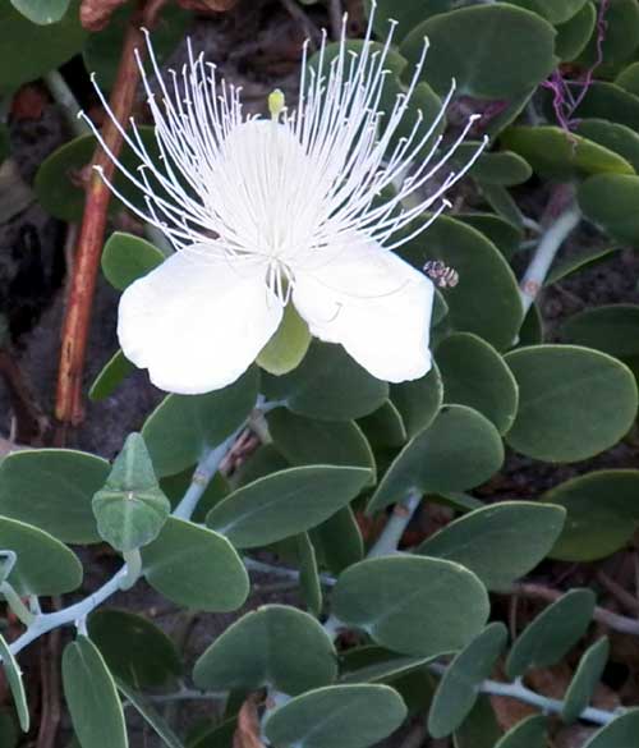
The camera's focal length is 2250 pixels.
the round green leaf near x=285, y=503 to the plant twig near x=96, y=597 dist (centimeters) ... 3
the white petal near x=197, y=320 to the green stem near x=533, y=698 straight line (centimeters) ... 10
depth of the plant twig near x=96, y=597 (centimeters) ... 36
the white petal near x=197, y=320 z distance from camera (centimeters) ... 36
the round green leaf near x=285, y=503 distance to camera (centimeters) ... 36
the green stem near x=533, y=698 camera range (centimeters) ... 40
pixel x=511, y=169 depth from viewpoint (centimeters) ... 41
